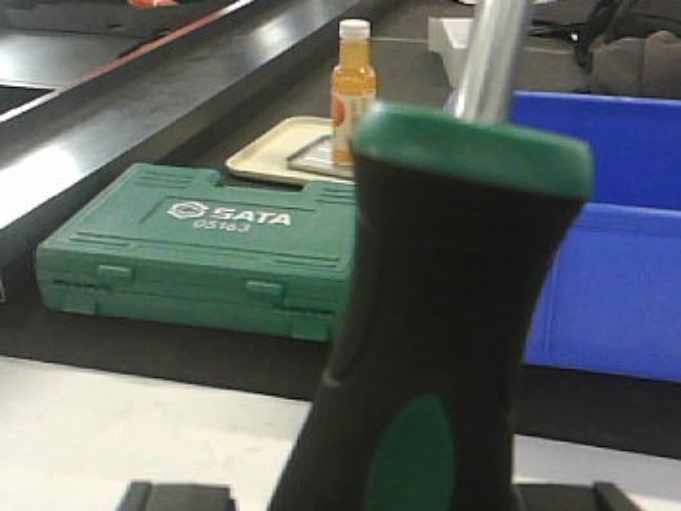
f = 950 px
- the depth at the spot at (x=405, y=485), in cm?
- 9.4 centimetres.
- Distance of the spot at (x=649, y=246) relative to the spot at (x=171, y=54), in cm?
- 129.9 centimetres.
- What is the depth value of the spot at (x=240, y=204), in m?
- 1.059 metres.
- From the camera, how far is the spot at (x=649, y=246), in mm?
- 797 millimetres.
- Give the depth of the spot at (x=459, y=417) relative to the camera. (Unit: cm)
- 9.5 centimetres.
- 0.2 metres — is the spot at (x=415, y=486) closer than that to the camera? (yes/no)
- Yes.
